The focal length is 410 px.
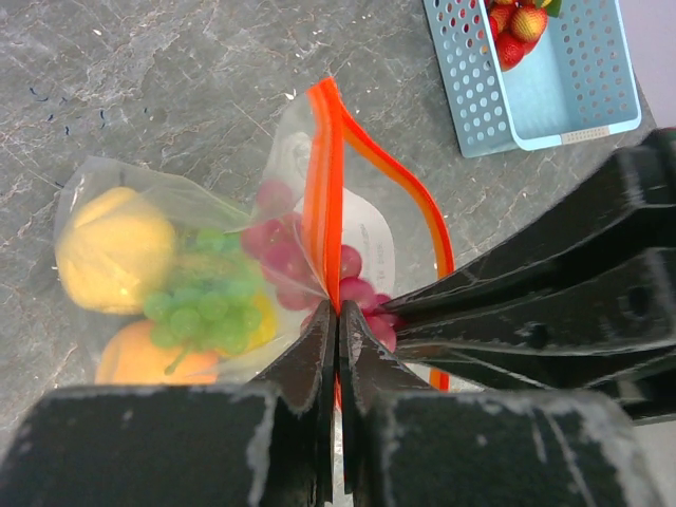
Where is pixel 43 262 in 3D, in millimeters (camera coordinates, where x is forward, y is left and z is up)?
(297, 219, -7)

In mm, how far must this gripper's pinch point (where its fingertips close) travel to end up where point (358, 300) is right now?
12

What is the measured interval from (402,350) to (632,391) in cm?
7.8

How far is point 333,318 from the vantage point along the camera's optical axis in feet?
0.41

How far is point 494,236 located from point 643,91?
1.287 ft

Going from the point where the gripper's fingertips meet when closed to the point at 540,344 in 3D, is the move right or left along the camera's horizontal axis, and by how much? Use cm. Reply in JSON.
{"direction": "right", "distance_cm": 6.1}

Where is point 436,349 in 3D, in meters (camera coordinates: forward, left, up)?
(0.161, -0.036, -0.038)

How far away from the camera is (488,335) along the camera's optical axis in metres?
0.14

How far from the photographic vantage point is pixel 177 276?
0.30 metres

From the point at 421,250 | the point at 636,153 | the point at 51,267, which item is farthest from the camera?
the point at 421,250

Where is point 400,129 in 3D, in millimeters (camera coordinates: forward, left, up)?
(429, -59, 129)

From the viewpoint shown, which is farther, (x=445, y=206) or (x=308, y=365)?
(x=445, y=206)

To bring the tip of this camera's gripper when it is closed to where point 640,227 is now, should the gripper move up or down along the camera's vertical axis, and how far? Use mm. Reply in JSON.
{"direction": "up", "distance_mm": 26}

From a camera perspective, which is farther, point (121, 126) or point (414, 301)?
point (121, 126)

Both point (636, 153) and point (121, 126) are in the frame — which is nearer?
point (636, 153)

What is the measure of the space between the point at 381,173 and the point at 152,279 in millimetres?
236

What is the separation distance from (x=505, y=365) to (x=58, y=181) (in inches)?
12.83

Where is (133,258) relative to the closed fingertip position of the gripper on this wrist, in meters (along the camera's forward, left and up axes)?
(0.134, 0.143, 0.015)

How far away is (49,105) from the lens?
0.30 metres

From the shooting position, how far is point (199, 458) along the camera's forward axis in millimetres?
30

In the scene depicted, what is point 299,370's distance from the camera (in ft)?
0.28

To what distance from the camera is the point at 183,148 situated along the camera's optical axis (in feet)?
1.12

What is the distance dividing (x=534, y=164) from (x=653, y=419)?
437 millimetres

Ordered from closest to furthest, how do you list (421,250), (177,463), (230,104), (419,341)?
(177,463)
(419,341)
(230,104)
(421,250)

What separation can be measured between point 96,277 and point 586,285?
0.28 m

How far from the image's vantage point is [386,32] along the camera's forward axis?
1.405ft

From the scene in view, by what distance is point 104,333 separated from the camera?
310 millimetres
